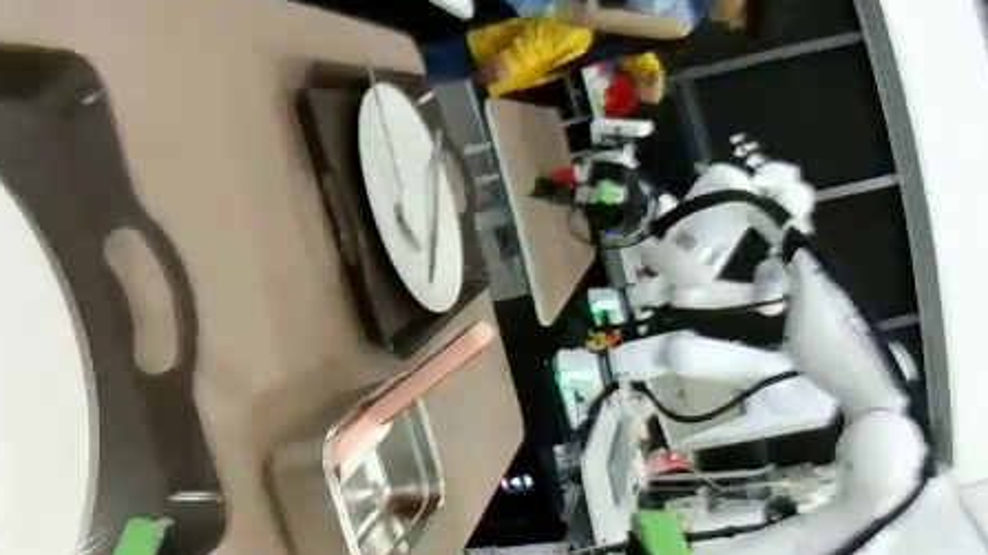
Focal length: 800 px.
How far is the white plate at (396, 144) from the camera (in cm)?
87.1
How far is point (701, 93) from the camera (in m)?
4.084
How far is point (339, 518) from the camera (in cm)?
50.8
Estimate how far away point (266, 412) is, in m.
0.557
